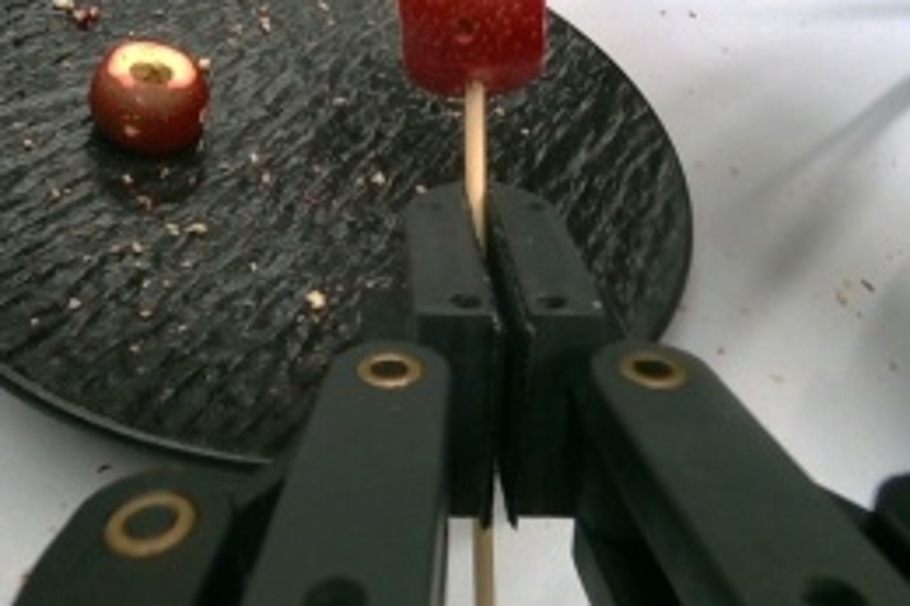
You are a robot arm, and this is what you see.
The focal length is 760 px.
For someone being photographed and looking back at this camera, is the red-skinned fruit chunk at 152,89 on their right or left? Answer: Right
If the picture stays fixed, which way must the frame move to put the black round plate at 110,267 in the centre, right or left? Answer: Left
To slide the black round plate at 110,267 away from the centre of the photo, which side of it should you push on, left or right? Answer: Right
